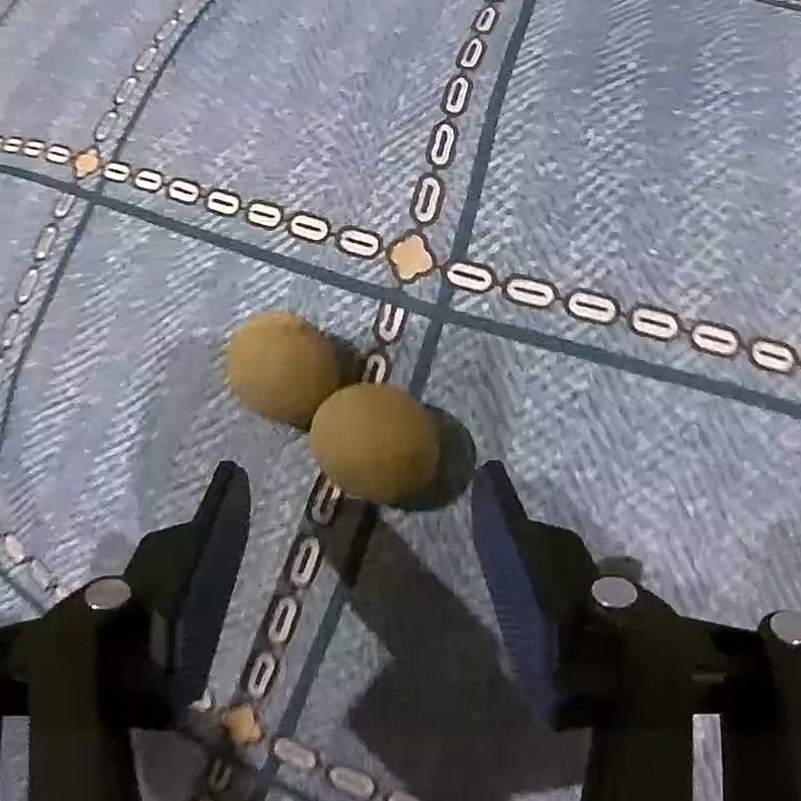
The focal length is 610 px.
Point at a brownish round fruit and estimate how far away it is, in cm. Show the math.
Position in the image: (375, 438)
Endpoints: (311, 444), (438, 444)
Size in pixels = 438 - 311 = 127 px
Physical size ≈ 2.7 cm
Distance = focal length × physical size / size in pixels = 610 × 2.7 / 127 = 13.0 cm
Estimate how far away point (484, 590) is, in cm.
12.7
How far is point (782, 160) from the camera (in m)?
0.129
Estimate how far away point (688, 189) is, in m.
0.136
